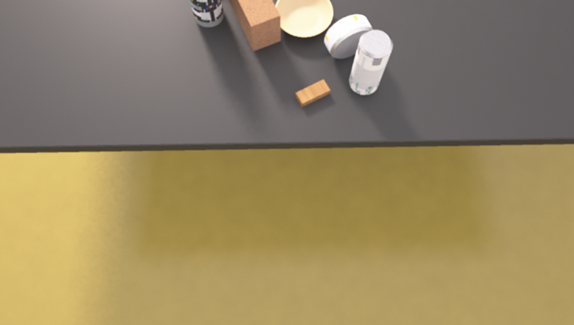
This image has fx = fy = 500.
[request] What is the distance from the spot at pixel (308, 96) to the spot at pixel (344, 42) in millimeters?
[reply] 111
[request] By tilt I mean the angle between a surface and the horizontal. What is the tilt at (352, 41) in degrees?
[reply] 90
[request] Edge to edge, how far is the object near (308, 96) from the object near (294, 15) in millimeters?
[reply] 86
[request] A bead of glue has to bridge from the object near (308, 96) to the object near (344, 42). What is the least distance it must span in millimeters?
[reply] 45
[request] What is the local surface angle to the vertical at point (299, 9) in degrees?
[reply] 89
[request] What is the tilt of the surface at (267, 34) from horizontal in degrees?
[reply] 90
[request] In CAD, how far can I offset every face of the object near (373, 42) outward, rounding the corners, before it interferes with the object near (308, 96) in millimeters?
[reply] 39
